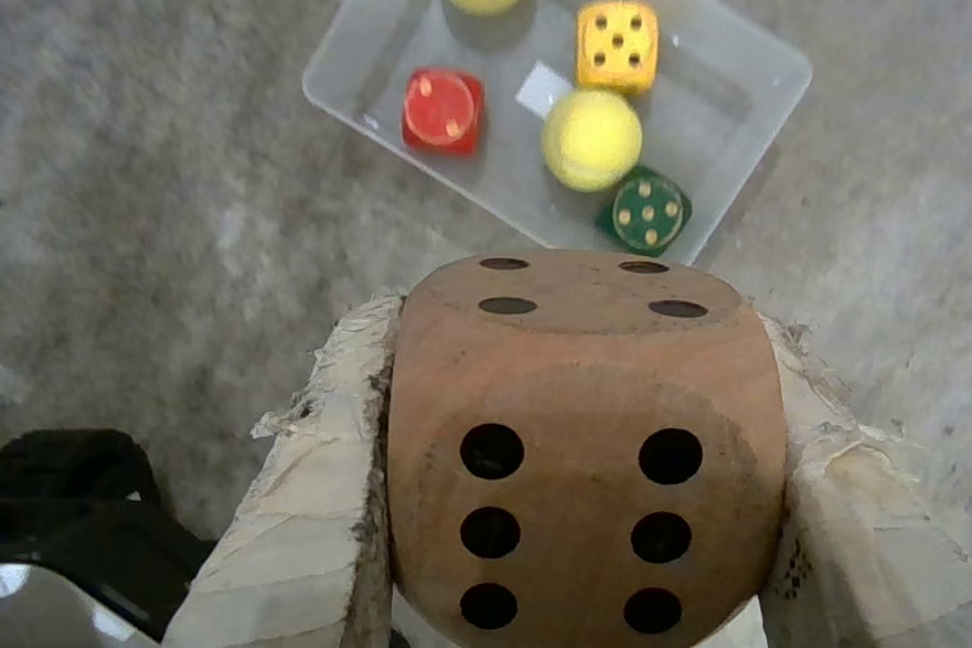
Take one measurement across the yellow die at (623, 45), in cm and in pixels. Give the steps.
Physical size ≈ 5.1 cm
Endpoints: (576, 45), (658, 45)
Size in the image = 658 - 576 = 82 px
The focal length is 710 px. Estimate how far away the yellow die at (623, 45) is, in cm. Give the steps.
Distance from the camera = focal length · physical size / size in the image = 710 · 5.1 / 82 = 44.2 cm
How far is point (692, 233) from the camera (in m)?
0.458
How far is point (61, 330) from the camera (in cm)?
54.4
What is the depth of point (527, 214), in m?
0.512
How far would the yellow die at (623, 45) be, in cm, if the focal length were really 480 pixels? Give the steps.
Distance from the camera = focal length · physical size / size in the image = 480 · 5.1 / 82 = 29.9 cm
